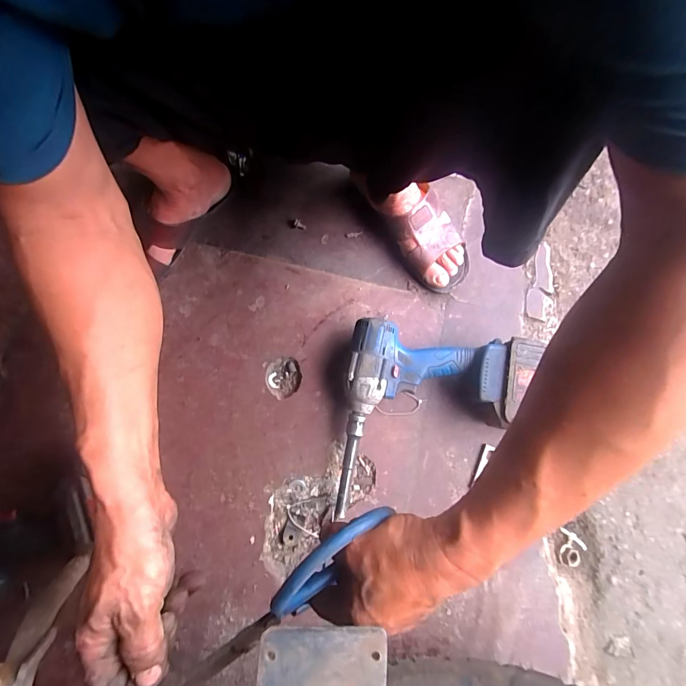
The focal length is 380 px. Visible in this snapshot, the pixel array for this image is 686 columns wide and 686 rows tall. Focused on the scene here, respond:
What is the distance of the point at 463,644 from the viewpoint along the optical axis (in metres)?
0.475

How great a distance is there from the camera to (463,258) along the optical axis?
0.557m

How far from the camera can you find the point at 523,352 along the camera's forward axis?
475mm

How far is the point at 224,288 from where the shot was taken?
0.561 meters

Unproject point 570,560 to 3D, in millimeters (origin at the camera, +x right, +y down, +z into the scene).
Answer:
(303, 290, 514)

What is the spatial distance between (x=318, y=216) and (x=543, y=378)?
44.8cm

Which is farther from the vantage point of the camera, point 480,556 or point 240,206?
point 240,206

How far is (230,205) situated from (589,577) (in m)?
0.732

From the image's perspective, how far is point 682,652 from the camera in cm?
50.6

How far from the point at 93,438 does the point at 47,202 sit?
6.30 inches

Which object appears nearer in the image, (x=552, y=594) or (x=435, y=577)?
(x=435, y=577)

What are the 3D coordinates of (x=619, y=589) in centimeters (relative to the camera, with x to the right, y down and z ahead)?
(36.5, 32.5, 51.1)

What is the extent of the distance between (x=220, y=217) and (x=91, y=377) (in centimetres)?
38.2

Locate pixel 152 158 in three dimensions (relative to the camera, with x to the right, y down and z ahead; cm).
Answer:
(-21.7, -21.1, 43.1)

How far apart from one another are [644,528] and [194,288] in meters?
0.719

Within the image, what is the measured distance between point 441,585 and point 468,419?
0.319 metres

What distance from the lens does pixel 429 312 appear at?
56.2cm

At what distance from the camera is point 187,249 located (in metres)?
0.568

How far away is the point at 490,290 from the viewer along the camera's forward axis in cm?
56.9

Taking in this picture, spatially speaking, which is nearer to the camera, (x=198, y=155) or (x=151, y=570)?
(x=151, y=570)

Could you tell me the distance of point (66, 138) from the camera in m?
0.231

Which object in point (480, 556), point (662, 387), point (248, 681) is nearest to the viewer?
point (662, 387)

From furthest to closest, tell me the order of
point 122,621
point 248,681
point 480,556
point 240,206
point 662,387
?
point 240,206 → point 248,681 → point 122,621 → point 480,556 → point 662,387
